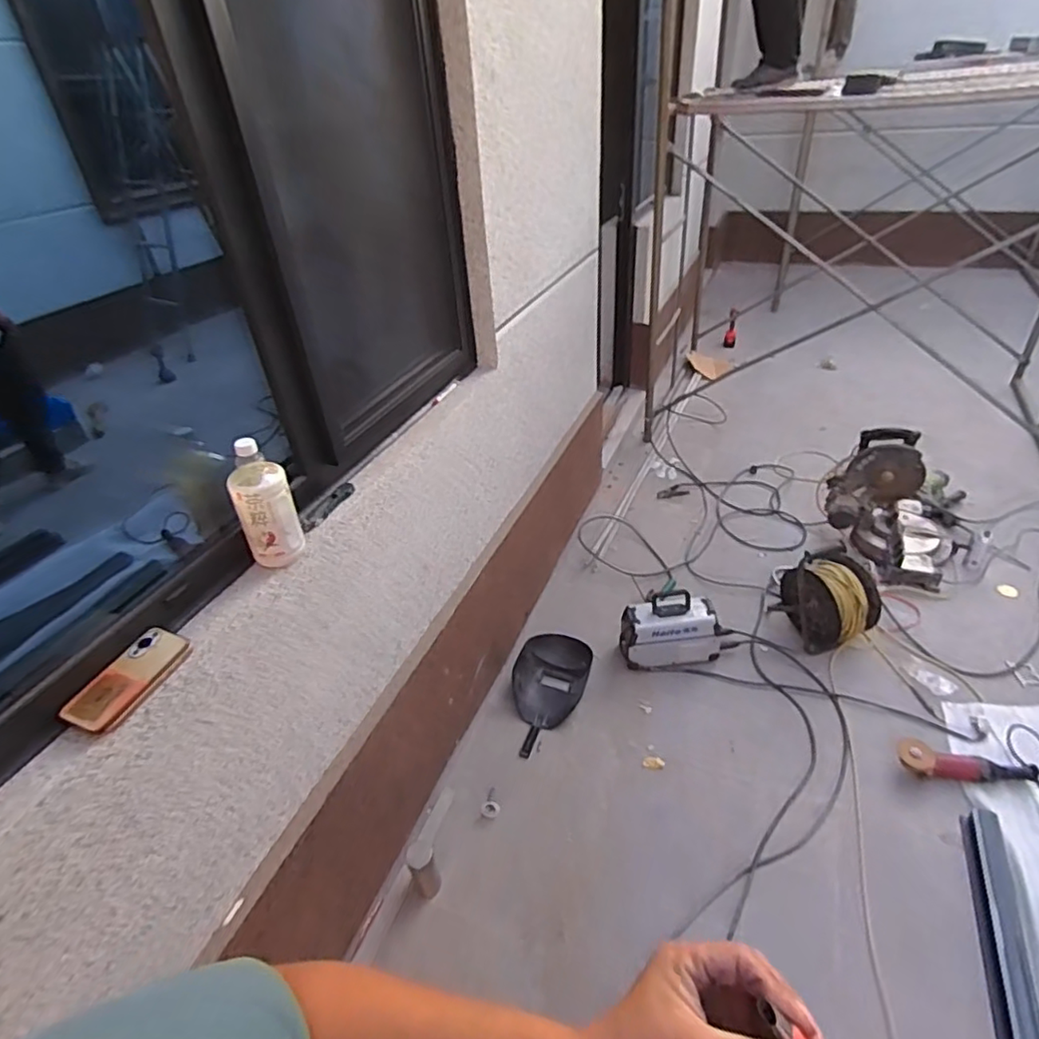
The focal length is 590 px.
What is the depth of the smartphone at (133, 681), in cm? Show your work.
Edges: (76, 728), (179, 635)
Real size across the view: about 19.5 cm
Apparent size = sqrt((179 - 76)^2 + (728 - 635)^2) = 139 px
Distance = focal length * real size / apparent size = 590 * 19.5 / 139 = 82.8 cm
